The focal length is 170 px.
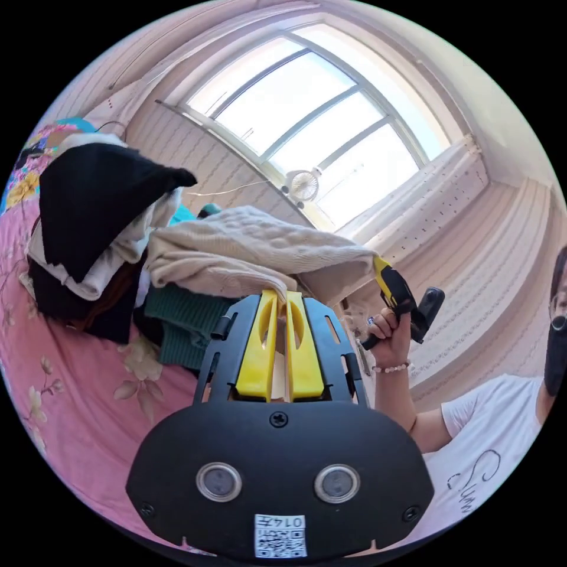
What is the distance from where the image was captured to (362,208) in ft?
4.113

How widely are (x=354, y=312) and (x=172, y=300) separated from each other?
55.72 inches

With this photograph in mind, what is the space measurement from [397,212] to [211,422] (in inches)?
60.81

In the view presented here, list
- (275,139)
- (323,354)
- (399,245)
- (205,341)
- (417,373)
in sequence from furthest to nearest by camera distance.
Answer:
(399,245) > (275,139) > (417,373) > (205,341) > (323,354)

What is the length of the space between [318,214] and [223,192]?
83.7 centimetres

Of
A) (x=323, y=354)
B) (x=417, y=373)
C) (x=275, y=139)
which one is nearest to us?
(x=323, y=354)

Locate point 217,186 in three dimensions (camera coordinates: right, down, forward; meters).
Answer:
(-0.564, -0.830, 1.144)

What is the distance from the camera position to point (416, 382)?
72.9cm

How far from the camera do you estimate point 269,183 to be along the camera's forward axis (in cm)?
116.7

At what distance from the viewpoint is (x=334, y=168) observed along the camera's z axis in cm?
123.3

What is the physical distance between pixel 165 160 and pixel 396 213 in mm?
1996

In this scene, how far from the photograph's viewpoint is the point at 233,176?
3.673ft

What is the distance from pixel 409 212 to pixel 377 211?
0.302 m

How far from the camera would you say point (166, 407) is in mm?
236

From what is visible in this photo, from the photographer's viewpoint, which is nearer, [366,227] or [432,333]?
[432,333]

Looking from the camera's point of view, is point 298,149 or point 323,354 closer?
point 323,354

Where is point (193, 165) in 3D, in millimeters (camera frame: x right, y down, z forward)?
(-765, -1014, 1022)

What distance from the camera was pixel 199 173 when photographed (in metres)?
1.064

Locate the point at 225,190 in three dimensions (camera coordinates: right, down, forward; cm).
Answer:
(-49.0, -79.9, 116.8)

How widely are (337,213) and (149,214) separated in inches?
59.83

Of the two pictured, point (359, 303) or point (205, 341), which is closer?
point (205, 341)

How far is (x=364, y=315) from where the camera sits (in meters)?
1.336

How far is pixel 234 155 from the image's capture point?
3.395ft
